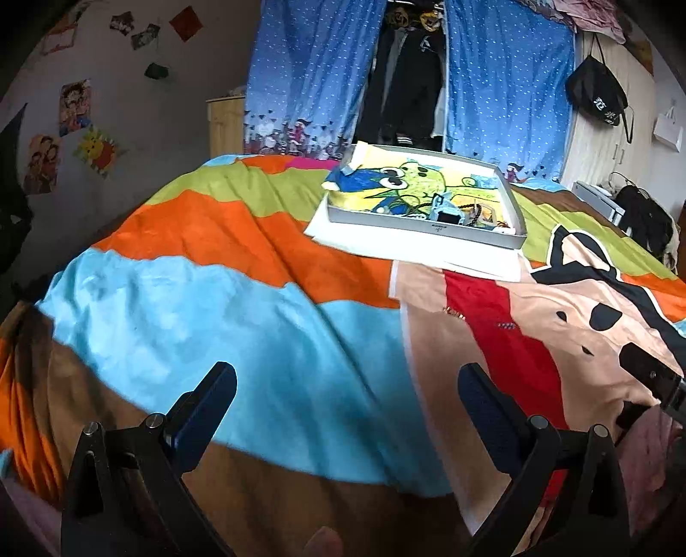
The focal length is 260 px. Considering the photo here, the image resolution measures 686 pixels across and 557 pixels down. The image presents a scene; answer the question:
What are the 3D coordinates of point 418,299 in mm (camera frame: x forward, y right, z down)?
(350, 100, 15)

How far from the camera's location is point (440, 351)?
0.26 metres

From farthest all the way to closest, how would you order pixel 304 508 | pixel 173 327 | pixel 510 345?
pixel 510 345 → pixel 173 327 → pixel 304 508

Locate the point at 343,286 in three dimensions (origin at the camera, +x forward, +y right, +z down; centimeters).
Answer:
(31.8, -0.1, -0.3)

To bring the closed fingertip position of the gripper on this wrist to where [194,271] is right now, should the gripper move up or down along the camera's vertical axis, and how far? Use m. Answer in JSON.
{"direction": "up", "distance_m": 0.057}

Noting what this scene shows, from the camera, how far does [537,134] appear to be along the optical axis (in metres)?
0.80

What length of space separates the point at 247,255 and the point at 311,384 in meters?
0.21

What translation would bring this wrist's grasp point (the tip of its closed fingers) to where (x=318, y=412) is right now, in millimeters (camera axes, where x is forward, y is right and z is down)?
(68, -21, 67)

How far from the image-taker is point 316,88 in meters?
0.96

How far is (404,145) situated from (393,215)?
1.00 meters

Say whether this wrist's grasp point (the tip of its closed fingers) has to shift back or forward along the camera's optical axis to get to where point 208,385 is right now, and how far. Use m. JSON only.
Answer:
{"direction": "back", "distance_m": 0.048}

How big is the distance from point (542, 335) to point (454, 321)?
15.8cm

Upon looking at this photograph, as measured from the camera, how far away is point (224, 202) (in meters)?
0.44

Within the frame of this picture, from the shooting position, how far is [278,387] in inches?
8.03

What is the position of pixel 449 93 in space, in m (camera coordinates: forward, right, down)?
(0.853, 0.461, -0.858)

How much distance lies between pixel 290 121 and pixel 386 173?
0.89m

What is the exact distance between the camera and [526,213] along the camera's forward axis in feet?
1.48

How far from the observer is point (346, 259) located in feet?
1.22

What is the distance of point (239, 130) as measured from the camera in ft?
4.23

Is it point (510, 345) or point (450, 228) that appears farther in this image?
point (450, 228)

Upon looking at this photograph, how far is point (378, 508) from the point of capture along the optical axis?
0.14m

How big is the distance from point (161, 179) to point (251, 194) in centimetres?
196.5

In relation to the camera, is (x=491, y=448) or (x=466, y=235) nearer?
(x=491, y=448)

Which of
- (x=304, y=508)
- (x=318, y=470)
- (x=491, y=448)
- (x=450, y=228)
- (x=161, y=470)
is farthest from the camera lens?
(x=450, y=228)

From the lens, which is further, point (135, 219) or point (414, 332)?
point (135, 219)

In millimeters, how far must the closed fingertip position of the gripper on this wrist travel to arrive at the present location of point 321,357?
113

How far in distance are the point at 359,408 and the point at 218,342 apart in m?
0.14
